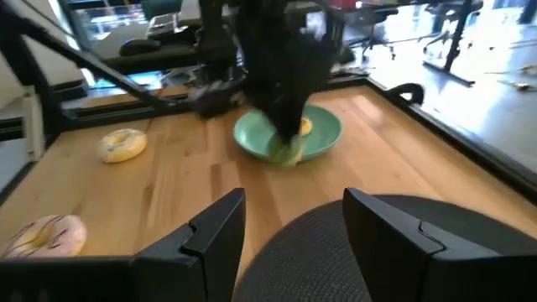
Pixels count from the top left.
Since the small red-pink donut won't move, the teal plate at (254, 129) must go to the left in the image to meet it.
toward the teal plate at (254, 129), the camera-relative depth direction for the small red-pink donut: farther
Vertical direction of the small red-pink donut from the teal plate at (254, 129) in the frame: down
